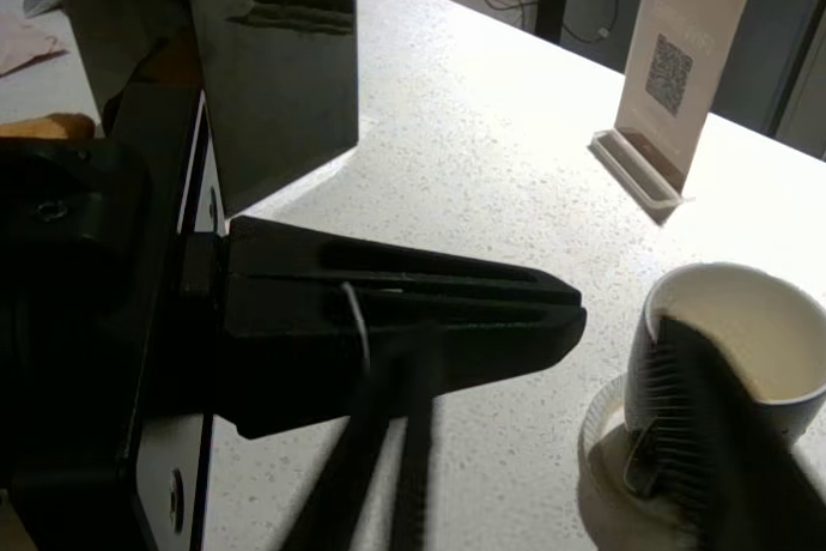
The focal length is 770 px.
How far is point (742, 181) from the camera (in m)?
0.613
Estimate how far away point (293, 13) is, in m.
0.483
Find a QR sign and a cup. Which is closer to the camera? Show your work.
QR sign: pixel (673, 64), depth ≈ 54.7 cm
Cup: pixel (769, 327), depth ≈ 36.7 cm
Compare the depths: 36.7 < 54.7
Closer: cup
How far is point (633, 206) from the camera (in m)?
0.577
